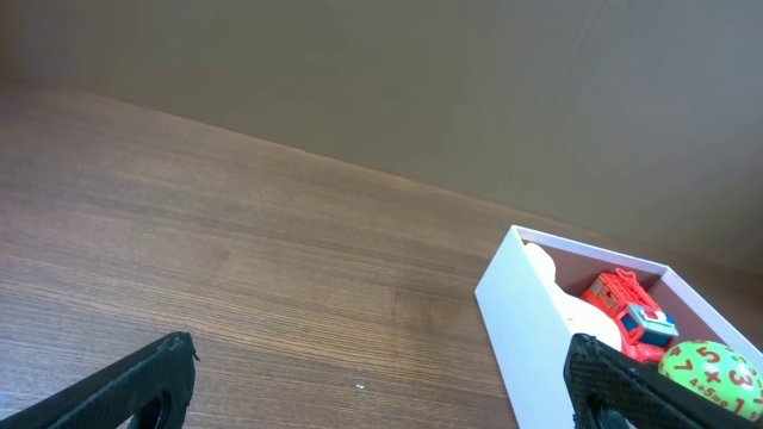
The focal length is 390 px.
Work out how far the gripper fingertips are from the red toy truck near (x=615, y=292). 374 mm
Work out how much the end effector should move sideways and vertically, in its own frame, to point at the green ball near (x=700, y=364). right by 253 mm; down by 167 mm
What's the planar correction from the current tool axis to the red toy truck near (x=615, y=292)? right by 233 mm; down by 166 mm
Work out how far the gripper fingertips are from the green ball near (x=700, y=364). 339 mm
